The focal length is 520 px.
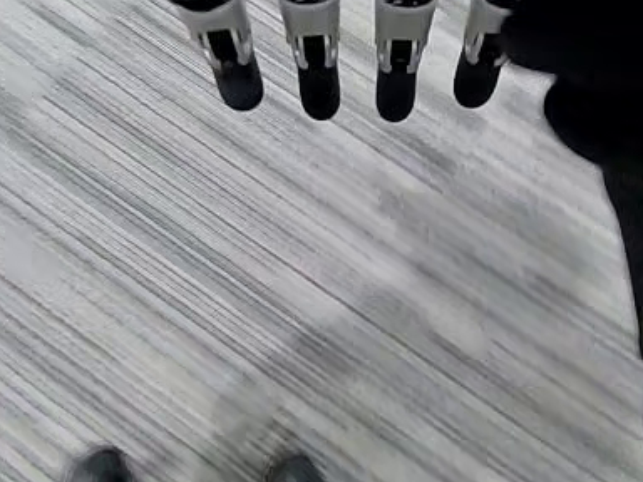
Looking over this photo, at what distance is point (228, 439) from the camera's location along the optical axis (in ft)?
1.933

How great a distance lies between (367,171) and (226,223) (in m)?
0.175

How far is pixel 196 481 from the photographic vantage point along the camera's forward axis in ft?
1.927

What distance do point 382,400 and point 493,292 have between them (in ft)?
0.566

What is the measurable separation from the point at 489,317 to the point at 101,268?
44.5cm

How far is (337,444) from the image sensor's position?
0.573 meters

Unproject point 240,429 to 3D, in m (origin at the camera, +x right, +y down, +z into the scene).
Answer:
(-0.085, 0.203, 0.589)

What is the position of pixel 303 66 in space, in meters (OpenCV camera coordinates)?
(-0.006, -0.062, 0.186)

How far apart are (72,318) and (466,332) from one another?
0.440m

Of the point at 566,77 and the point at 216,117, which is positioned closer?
the point at 566,77

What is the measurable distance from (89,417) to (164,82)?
39.4 centimetres

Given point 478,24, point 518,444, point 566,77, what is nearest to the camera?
point 566,77

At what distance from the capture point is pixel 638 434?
0.532 metres

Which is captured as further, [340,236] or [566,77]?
[340,236]

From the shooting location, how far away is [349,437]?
57.3cm

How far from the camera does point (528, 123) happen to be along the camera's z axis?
60.3cm

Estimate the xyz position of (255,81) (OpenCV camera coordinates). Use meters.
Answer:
(-0.022, -0.055, 0.182)

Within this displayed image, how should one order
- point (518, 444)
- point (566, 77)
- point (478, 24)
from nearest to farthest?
1. point (566, 77)
2. point (478, 24)
3. point (518, 444)

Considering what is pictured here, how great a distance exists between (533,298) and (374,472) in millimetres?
257

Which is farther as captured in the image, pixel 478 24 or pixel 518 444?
pixel 518 444

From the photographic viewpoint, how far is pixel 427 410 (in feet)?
1.857

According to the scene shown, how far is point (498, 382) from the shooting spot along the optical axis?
0.561m

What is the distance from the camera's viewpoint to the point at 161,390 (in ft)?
1.992
